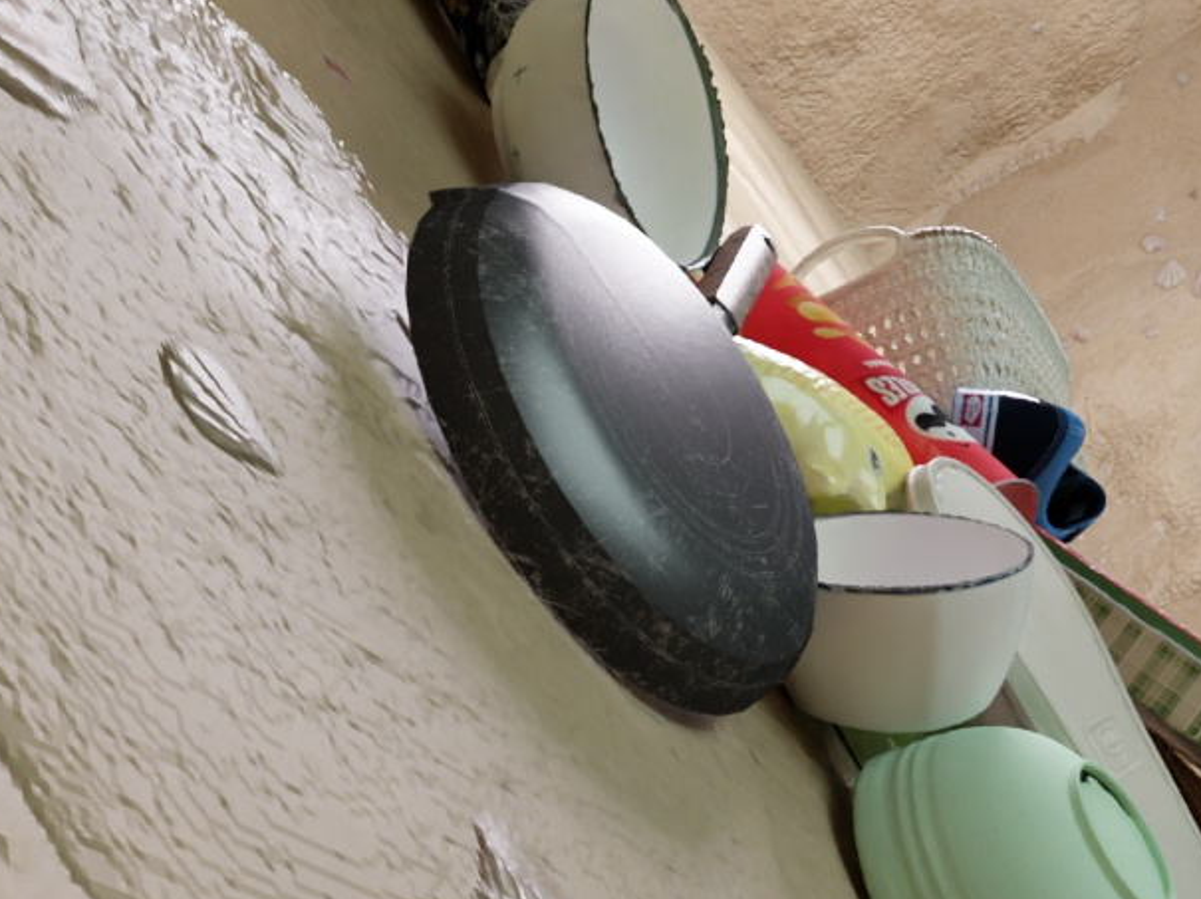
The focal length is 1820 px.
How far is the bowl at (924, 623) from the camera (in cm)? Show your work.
Edge pixels: (813, 623), (1026, 623)
Physical size across the view: about 8.7 cm
Size in the image = 1026 - 813 = 213 px
Distance from the camera = focal length * physical size / size in the image = 1820 * 8.7 / 213 = 74.3 cm
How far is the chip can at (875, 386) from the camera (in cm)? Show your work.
Edge pixels: (761, 287), (1035, 522)
Physical size across the view: about 19.8 cm
Size in the image = sqrt((1035 - 761)^2 + (522 - 287)^2) = 361 px
Distance from the camera = focal length * physical size / size in the image = 1820 * 19.8 / 361 = 99.8 cm
